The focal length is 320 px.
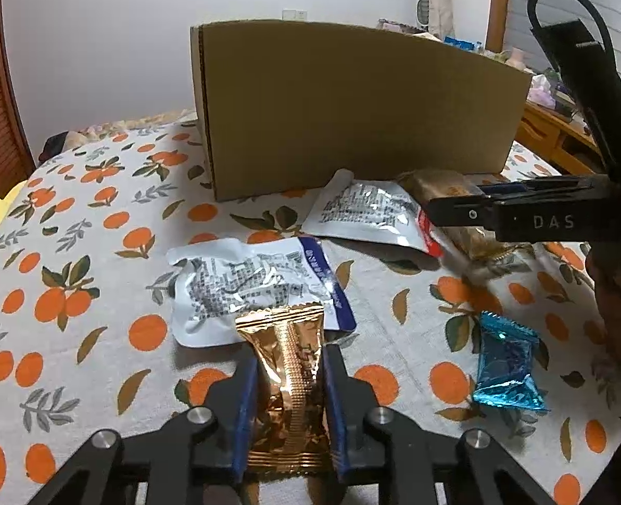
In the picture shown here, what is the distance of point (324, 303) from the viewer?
148 millimetres

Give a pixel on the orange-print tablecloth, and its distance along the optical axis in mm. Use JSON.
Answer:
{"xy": [51, 301], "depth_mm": 140}

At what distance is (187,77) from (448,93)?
1.962 meters

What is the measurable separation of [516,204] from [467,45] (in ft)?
6.890

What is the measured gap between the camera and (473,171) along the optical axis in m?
0.288

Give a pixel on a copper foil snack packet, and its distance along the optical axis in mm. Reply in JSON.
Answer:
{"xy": [291, 384], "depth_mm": 107}

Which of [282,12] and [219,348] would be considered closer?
[219,348]

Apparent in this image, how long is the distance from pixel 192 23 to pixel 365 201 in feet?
6.528

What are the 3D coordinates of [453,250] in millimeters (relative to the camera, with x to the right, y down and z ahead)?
(95, -3, 197)

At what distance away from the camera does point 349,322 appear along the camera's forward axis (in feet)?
0.483

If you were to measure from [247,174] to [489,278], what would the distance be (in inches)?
6.80

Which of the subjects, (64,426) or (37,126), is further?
(37,126)

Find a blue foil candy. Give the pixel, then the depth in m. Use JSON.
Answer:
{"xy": [504, 368], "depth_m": 0.114}

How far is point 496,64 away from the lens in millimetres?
203

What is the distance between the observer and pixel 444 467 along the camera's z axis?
0.203 ft

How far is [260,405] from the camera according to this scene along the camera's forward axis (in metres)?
0.104

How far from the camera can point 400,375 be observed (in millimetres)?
129

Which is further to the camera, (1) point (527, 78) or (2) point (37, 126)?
(2) point (37, 126)

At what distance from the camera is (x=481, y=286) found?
0.570ft

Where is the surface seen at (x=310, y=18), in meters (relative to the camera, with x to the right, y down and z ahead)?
(0.023, -1.557, 1.711)
